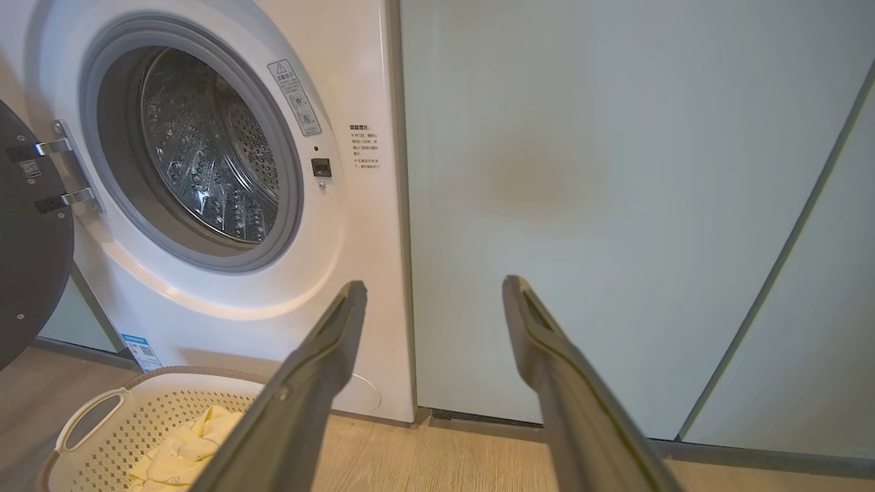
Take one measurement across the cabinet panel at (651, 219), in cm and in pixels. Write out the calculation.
True size ≈ 40.6 cm
Edges: (411, 219), (796, 219)
Apparent size = 796 − 411 = 385 px
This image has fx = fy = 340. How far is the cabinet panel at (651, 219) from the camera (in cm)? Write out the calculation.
Depth = focal length × true size ÷ apparent size = 340 × 40.6 ÷ 385 = 35.9 cm
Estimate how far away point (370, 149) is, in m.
0.36
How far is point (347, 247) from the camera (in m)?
0.43
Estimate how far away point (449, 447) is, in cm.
58.2
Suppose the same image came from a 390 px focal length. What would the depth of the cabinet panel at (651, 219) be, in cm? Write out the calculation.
Depth = focal length × true size ÷ apparent size = 390 × 40.6 ÷ 385 = 41.1 cm
